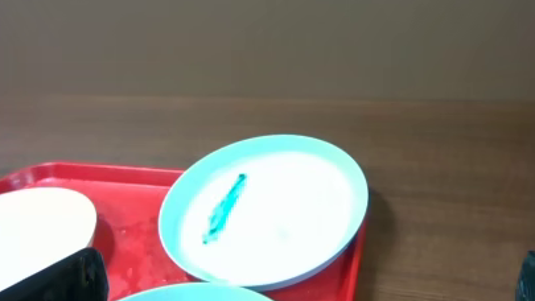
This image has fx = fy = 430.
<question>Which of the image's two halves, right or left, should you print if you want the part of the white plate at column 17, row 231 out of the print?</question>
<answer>right</answer>
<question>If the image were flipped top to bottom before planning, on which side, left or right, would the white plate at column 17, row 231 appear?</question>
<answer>left</answer>
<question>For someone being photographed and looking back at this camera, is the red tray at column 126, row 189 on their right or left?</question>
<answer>right</answer>
